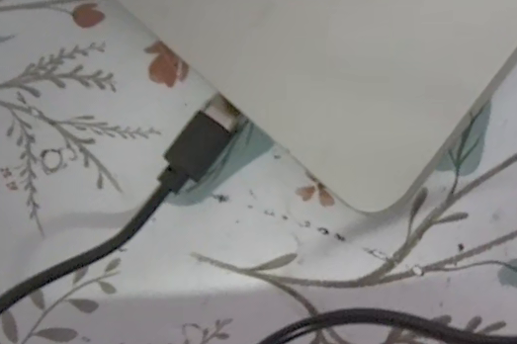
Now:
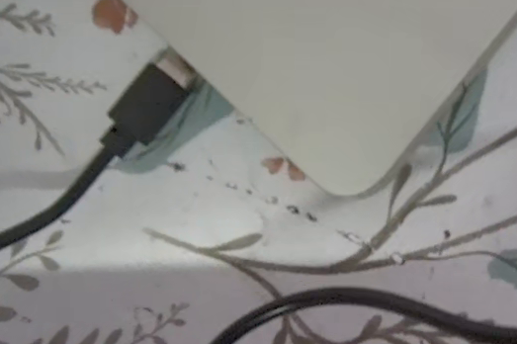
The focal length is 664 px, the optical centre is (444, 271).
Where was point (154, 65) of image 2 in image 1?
[203, 112]
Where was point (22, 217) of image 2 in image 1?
[84, 248]
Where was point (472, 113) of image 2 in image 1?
[479, 140]
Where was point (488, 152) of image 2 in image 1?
[495, 174]
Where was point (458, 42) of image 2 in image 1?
[465, 77]
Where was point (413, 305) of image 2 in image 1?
[433, 311]
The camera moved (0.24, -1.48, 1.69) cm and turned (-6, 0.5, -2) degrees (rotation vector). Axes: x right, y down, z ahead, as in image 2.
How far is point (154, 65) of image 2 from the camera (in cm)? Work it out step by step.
Same point in image 1: (203, 112)
Lens distortion: small, but non-square pixels can throw off triangulation
Depth ≈ 14.0 cm
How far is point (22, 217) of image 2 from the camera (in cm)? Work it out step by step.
Same point in image 1: (84, 248)
Lens distortion: small
Corrected for the turn = (84, 248) rotated by (6, -0.5, 2) degrees = (75, 165)
Disparity in x = 75 - 22 = 53 px
Pixels from centre = 75 - 444 = -369 px
Depth = (focal length · move right - pixels from centre · move ahead) / disparity = (664 · 0.24 - (-369) · 1.69) / 53 = (159.36 - (-623.61)) / 53 = 782.97 / 53 = 14.8 cm
